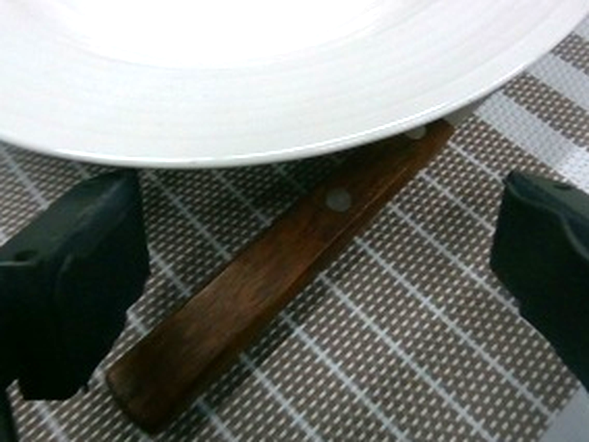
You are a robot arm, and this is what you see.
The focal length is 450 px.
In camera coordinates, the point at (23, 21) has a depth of eleven centimetres.
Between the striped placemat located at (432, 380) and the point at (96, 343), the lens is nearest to the point at (96, 343).
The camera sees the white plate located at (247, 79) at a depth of nine centimetres.
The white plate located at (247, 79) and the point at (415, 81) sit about three centimetres from each other.
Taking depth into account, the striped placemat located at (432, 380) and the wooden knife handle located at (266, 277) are four centimetres apart.
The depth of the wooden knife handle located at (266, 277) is nine centimetres.
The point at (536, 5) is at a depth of nine centimetres.
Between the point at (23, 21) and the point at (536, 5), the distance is twelve centimetres.
